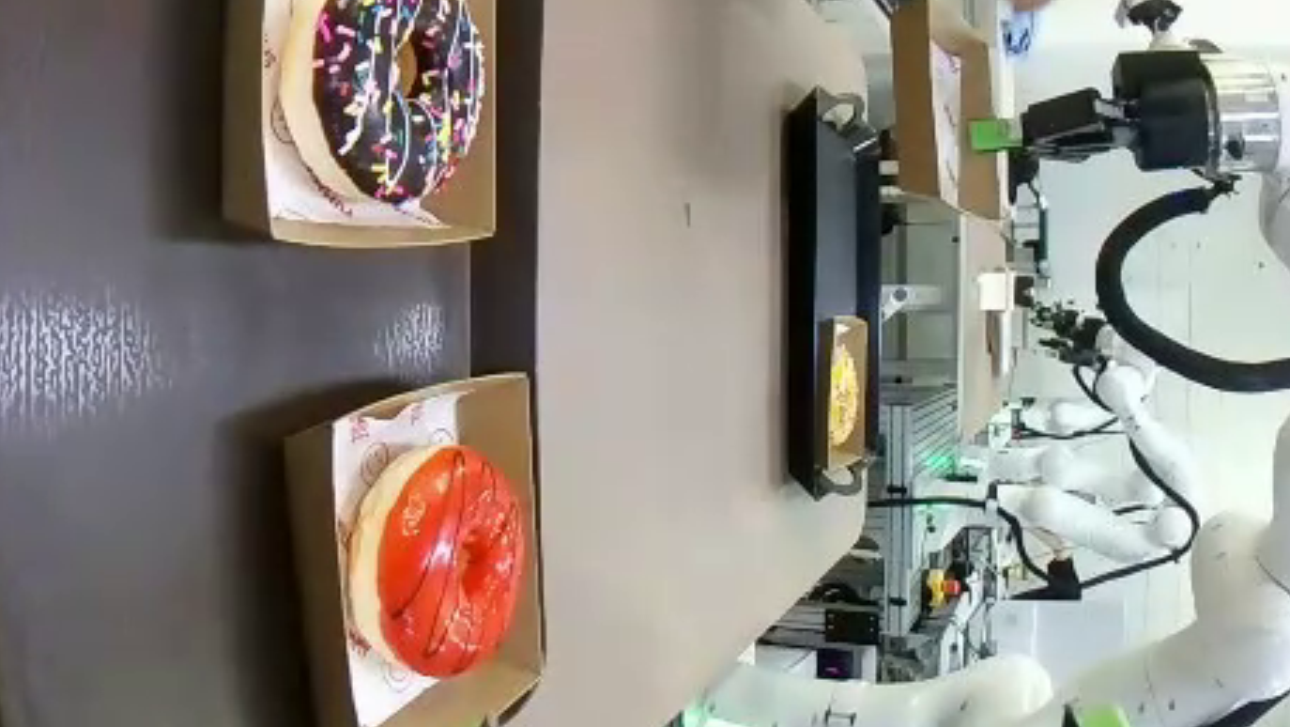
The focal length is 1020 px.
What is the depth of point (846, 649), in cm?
276.2
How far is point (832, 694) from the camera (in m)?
1.14
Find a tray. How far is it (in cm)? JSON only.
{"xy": [145, 345], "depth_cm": 27.4}
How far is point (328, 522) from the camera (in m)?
0.32
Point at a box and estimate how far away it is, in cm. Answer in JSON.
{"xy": [268, 198], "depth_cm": 28.5}
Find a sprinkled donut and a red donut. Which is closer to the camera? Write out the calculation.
Sprinkled donut: at (381, 63), depth ≈ 31.7 cm
Red donut: at (437, 522), depth ≈ 37.1 cm
Comparison: 31.7 < 37.1
Closer to the camera: sprinkled donut
